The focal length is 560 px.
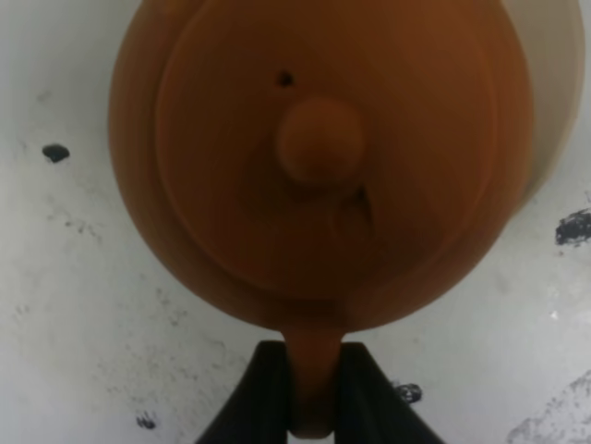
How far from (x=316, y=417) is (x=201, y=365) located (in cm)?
9.4

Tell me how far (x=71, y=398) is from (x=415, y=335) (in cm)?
12.7

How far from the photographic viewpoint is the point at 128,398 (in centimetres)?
20.2

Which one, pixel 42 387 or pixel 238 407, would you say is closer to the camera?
pixel 238 407

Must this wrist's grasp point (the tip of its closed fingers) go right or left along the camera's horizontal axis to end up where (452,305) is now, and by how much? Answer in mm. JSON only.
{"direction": "right", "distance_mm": 43}

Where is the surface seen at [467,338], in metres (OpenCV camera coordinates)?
(0.051, 0.034, 0.173)

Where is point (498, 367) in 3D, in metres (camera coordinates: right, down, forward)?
(0.061, 0.043, 0.173)

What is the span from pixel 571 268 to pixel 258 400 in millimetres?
111

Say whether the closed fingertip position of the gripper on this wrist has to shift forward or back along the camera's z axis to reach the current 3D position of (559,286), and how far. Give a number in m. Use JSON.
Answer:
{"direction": "forward", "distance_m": 0.040}

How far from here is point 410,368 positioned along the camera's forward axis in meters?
0.179

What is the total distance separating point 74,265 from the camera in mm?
195

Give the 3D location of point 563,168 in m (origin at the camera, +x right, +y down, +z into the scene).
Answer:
(0.074, -0.016, 0.158)

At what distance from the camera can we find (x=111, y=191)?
187 mm

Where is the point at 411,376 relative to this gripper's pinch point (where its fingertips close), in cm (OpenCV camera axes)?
(3.2, 1.8, 5.5)

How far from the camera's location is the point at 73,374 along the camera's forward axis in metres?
0.204

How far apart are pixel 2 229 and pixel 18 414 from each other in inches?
2.80

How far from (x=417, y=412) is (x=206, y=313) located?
0.076 m

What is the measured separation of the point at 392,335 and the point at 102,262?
0.331ft

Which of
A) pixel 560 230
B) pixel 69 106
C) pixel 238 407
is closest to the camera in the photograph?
pixel 238 407

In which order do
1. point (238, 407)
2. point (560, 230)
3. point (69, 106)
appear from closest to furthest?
1. point (238, 407)
2. point (560, 230)
3. point (69, 106)

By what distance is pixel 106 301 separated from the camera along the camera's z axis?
0.196 m

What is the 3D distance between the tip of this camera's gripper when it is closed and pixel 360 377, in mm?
24

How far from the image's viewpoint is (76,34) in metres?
0.179

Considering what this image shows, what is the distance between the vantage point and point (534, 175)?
158 mm

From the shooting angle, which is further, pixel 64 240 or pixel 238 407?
pixel 64 240

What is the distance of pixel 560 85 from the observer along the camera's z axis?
152mm

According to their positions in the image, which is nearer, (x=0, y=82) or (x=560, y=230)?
(x=560, y=230)
